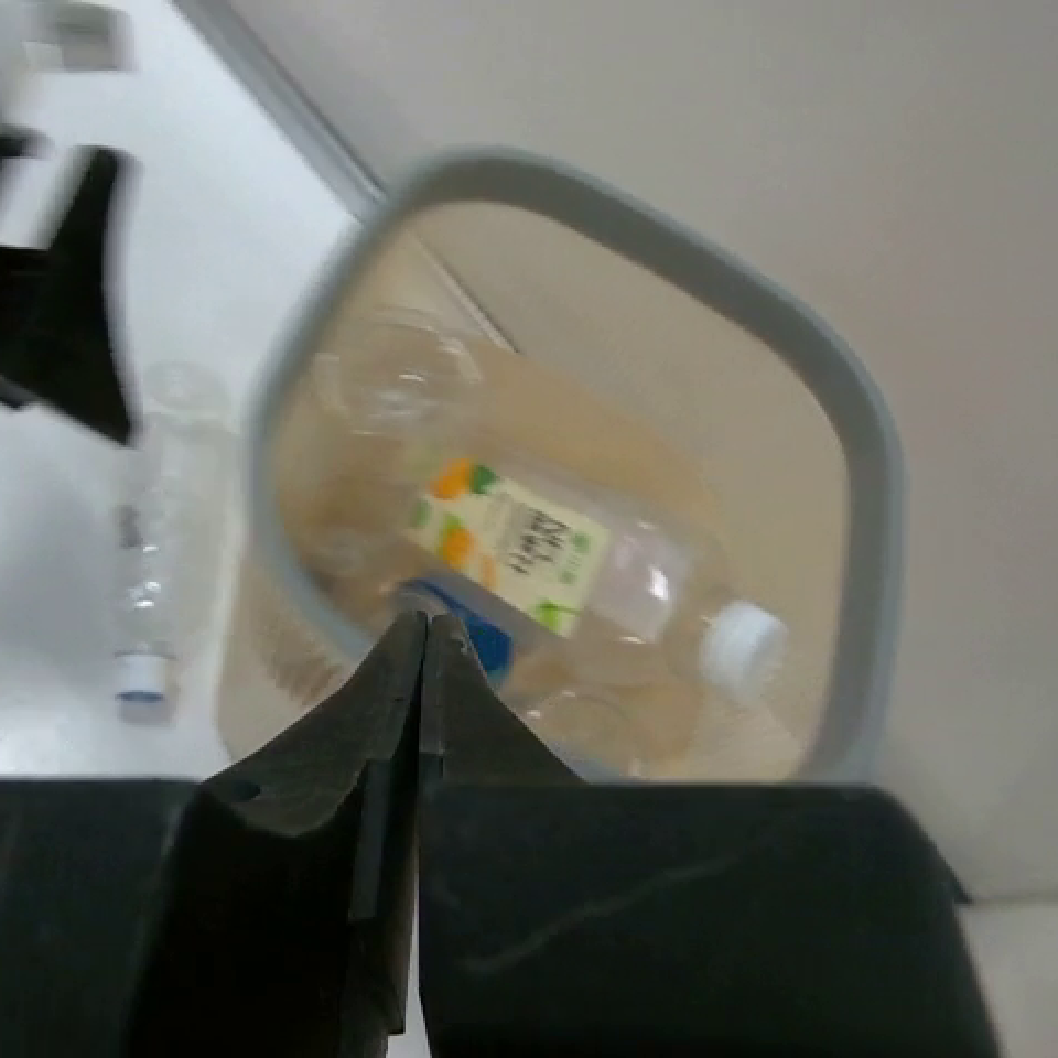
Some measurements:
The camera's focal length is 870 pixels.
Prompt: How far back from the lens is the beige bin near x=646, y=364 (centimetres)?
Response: From the viewpoint of this photo, the beige bin near x=646, y=364 is 43.6 cm away.

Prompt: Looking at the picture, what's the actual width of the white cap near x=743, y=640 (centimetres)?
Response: The estimated width of the white cap near x=743, y=640 is 3.1 cm.

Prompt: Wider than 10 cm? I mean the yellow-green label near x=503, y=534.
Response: No

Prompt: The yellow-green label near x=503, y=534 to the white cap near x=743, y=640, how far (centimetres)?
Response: A straight line from the yellow-green label near x=503, y=534 to the white cap near x=743, y=640 would be 11.5 cm long.

